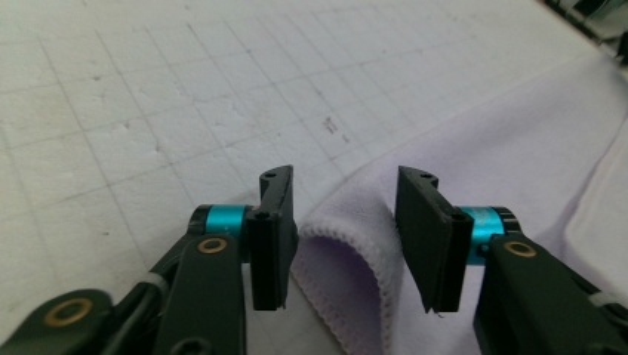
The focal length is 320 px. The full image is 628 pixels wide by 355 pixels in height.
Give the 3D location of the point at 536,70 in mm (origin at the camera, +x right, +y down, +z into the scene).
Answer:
(187, -90, 269)

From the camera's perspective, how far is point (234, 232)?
0.076m

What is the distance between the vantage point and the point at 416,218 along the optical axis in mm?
85

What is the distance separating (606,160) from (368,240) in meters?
0.230

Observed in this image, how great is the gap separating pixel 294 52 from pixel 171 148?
0.290 ft

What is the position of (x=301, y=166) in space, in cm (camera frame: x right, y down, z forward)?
(-0.5, -0.5, 13.2)

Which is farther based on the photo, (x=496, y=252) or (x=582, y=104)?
(x=582, y=104)

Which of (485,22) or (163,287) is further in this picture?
(485,22)

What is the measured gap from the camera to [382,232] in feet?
0.308

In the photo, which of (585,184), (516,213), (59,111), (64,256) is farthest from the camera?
(585,184)

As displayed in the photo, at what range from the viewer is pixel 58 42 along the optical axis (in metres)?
0.126

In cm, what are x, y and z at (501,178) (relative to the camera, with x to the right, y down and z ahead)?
(10.0, 0.0, 17.1)

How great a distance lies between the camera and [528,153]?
0.193 meters

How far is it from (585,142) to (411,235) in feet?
0.713

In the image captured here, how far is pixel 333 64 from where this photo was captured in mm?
177

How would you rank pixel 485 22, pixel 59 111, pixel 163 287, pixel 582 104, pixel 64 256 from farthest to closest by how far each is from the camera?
pixel 485 22
pixel 582 104
pixel 59 111
pixel 64 256
pixel 163 287

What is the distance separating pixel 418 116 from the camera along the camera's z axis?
0.580ft

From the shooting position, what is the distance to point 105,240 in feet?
0.307

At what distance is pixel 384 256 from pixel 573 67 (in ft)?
1.040

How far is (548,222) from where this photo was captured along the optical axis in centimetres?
16.5

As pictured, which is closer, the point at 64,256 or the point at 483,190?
the point at 64,256

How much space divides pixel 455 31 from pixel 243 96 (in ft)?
0.656

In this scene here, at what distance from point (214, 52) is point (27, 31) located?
0.069 m
